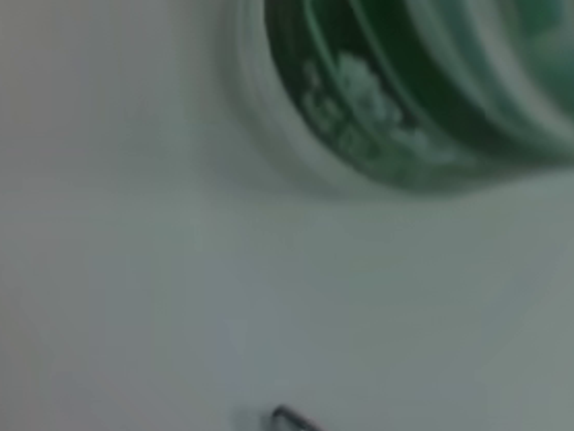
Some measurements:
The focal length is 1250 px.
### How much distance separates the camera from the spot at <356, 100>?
Somewhere near 17.0 cm.

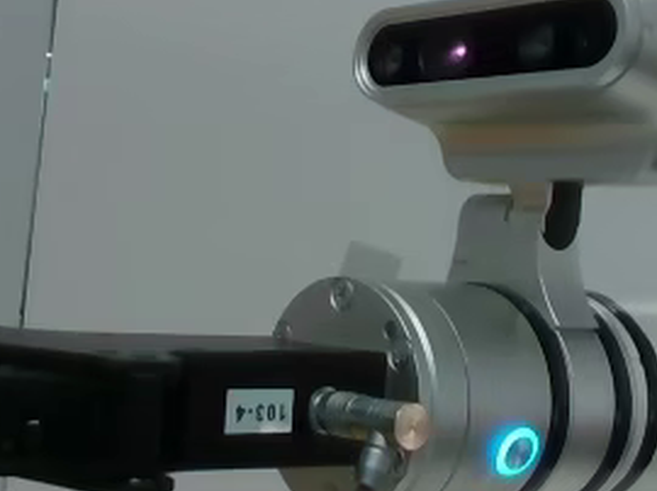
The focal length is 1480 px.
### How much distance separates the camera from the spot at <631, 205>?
Somewhere near 76.9 cm.

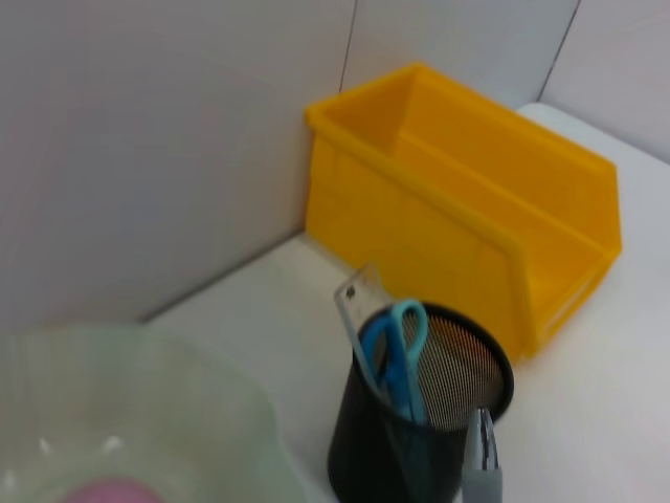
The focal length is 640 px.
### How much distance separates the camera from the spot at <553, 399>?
Somewhere near 45.0 cm.

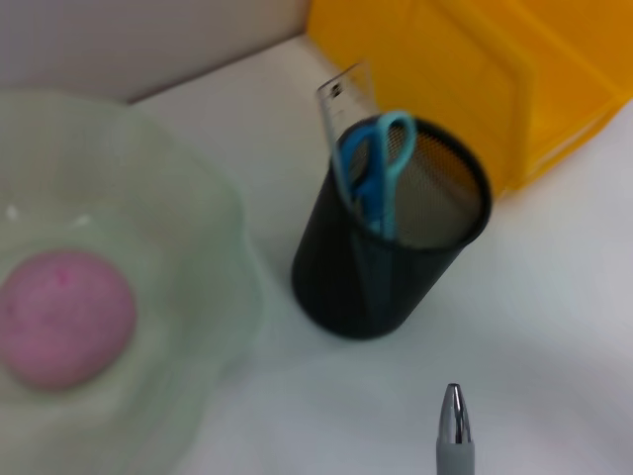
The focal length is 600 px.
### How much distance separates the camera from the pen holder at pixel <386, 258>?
Somewhere near 28.4 cm.

